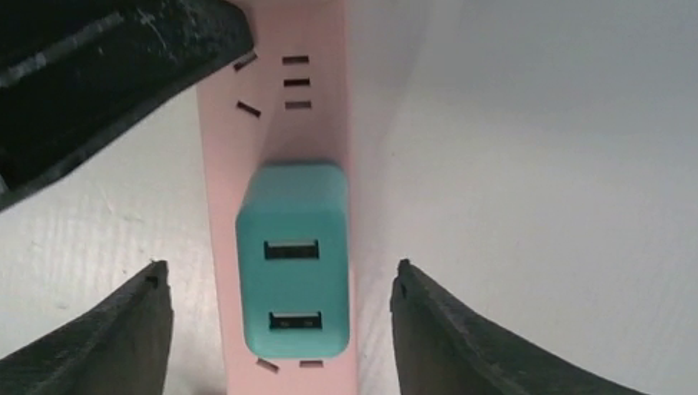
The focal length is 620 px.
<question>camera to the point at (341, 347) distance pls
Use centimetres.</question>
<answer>Roughly 15.0cm</answer>
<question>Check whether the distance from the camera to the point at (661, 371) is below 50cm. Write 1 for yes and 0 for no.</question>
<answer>1</answer>
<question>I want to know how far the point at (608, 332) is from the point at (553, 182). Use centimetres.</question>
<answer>Roughly 6.2cm</answer>
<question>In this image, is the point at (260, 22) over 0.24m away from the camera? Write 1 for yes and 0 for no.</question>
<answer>0</answer>
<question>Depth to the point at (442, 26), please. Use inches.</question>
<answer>Roughly 7.8in</answer>
